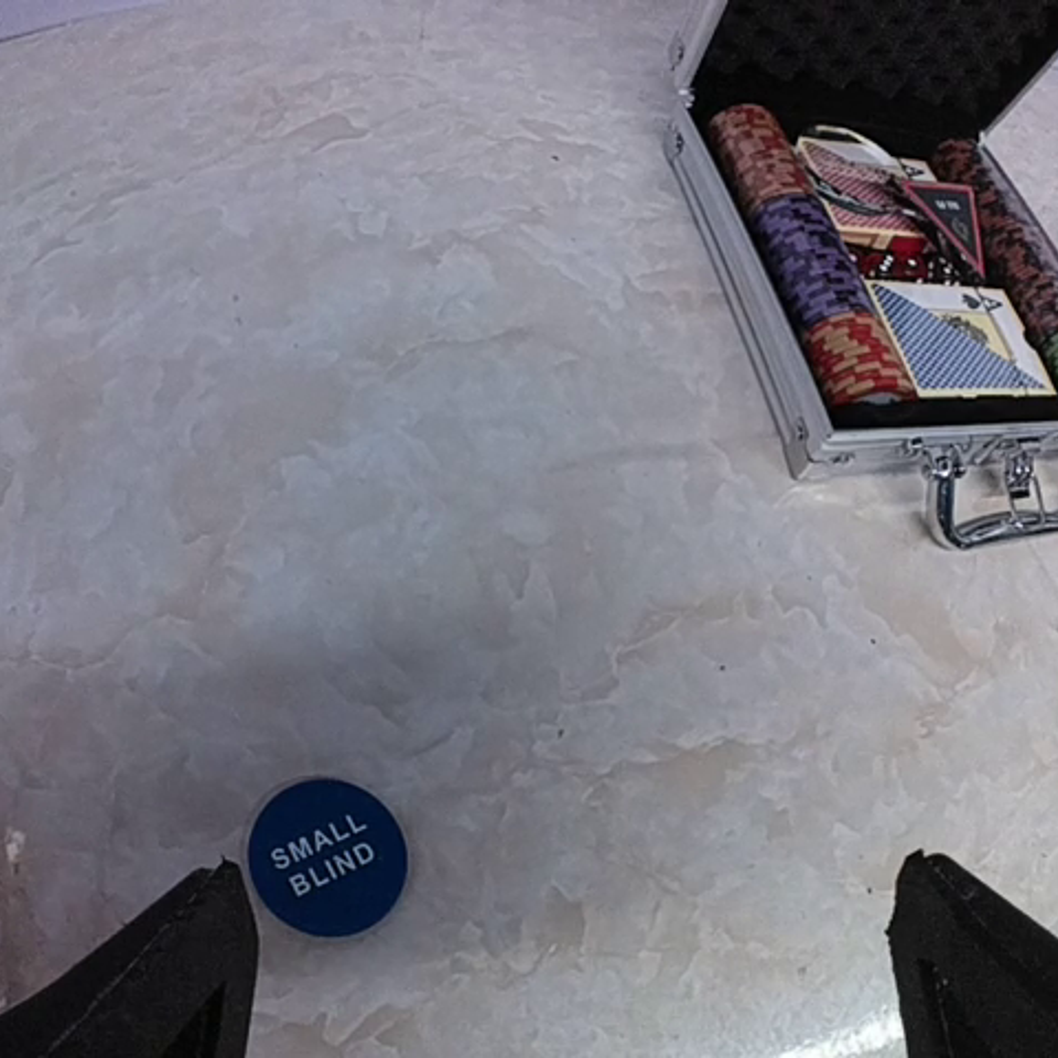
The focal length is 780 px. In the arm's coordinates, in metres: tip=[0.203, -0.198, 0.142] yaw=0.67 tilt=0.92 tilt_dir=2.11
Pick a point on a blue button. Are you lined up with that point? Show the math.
Blue button: pixel (329, 860)
Where the gripper would land if lowered straight down: (492, 898)
Error right in the picture ≈ -0.050 m
Error up in the picture ≈ 0.010 m
Picture right, in the arm's axes = (cos(yaw), sin(yaw)) = (cos(0.67), sin(0.67)) = (0.784, 0.621)
Picture up, in the arm's axes = (-sin(yaw), cos(yaw)) = (-0.621, 0.784)
Move = error right × picture right + error up × picture up = -0.050 × (0.784, 0.621) + 0.010 × (-0.621, 0.784) = (-0.045, -0.023) m
New position = tip + move = (0.203, -0.198) + (-0.045, -0.023) = (0.158, -0.221) m
Distance to move = √((-0.045)² + (-0.023)²) = 0.051 m
Lined up (within 0.02 m)? 0.051 ≥ 0.02, so no
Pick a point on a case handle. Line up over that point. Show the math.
Case handle: pixel (1026, 519)
Where the gripper would land if lowered straight down: (492, 898)
Error right in the picture ≈ 0.222 m
Error up in the picture ≈ 0.132 m
Picture right, in the arm's axes = (cos(yaw), sin(yaw)) = (cos(0.67), sin(0.67)) = (0.784, 0.621)
Picture up, in the arm's axes = (-sin(yaw), cos(yaw)) = (-0.621, 0.784)
Move = error right × picture right + error up × picture up = 0.222 × (0.784, 0.621) + 0.132 × (-0.621, 0.784) = (0.092, 0.241) m
New position = tip + move = (0.203, -0.198) + (0.092, 0.241) = (0.295, 0.043) m
Distance to move = √(0.092² + 0.241²) = 0.258 m
Lined up to begin with (within 0.02 m)? 0.258 ≥ 0.02, so no
